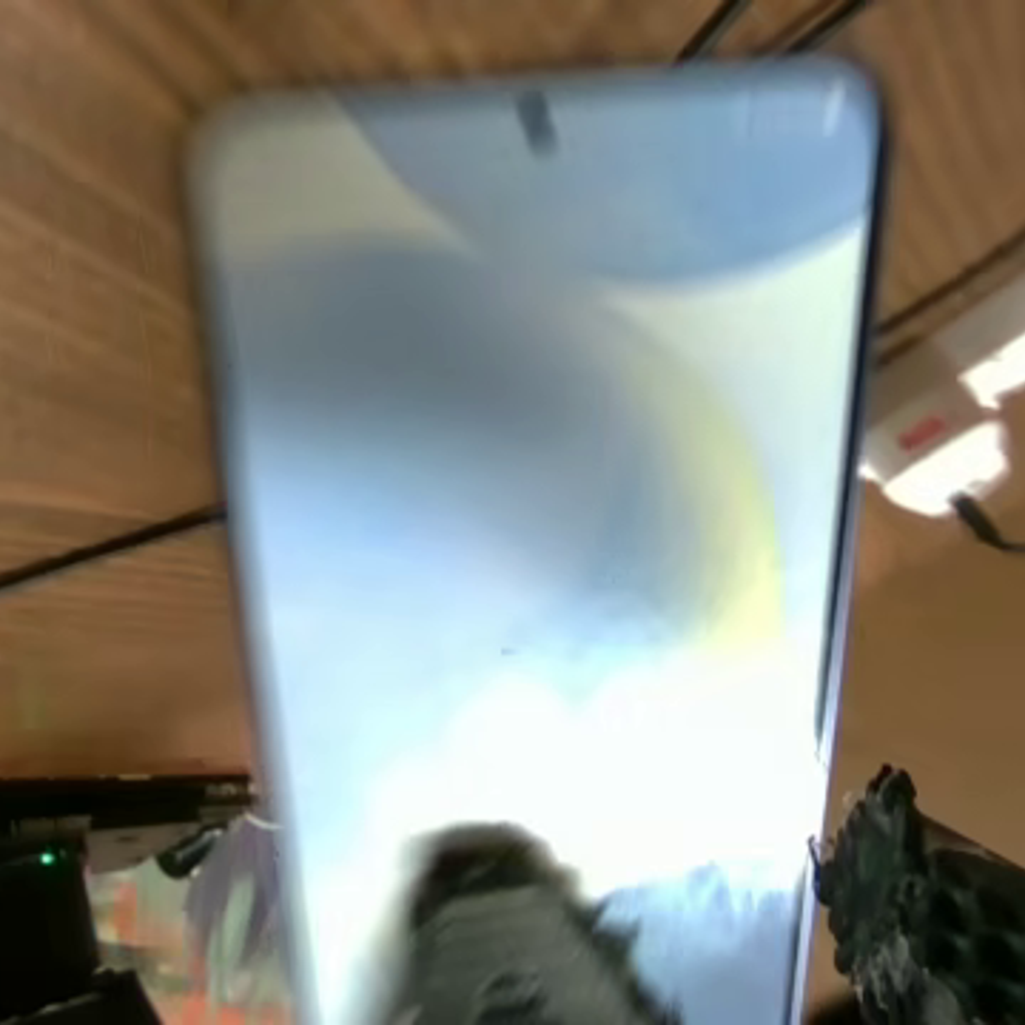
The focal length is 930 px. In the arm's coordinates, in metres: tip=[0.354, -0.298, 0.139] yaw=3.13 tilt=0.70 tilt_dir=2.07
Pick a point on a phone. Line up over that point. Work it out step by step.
Phone: at (539, 488)
Going straight down, the gripper lands at: (322, 631)
Error right in the image ≈ 0.029 m
Error up in the image ≈ 0.008 m
Image right, in the arm's axes = (cos(yaw), sin(yaw)) = (cos(3.13), sin(3.13)) = (-1.000, 0.012)
Image up, in the arm's axes = (-sin(yaw), cos(yaw)) = (-0.012, -1.000)
Move = error right × image right + error up × image up = 0.029 × (-1.000, 0.012) + 0.008 × (-0.012, -1.000) = (-0.029, -0.008) m
Goal = tip + move = (0.354, -0.298) + (-0.029, -0.008) = (0.325, -0.306) m
Length of the move = √((-0.029)² + (-0.008)²) = 0.030 m
Lined up already (within 0.02 m)? 0.030 ≥ 0.02, so no
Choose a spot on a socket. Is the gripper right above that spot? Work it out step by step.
Socket: at (966, 385)
Going straight down, the gripper lands at: (322, 631)
Error right in the image ≈ 0.293 m
Error up in the image ≈ -0.202 m (measured parallel to the ground, though from here the point appears above the landing spot)
Image right, in the arm's axes = (cos(yaw), sin(yaw)) = (cos(3.13), sin(3.13)) = (-1.000, 0.012)
Image up, in the arm's axes = (-sin(yaw), cos(yaw)) = (-0.012, -1.000)
Move = error right × image right + error up × image up = 0.293 × (-1.000, 0.012) + (-0.202) × (-0.012, -1.000) = (-0.291, 0.206) m
Goal = tip + move = (0.354, -0.298) + (-0.291, 0.206) = (0.063, -0.092) m
Length of the move = √((-0.291)² + 0.206²) = 0.357 m
Lined up (within 0.02 m)? 0.357 ≥ 0.02, so no
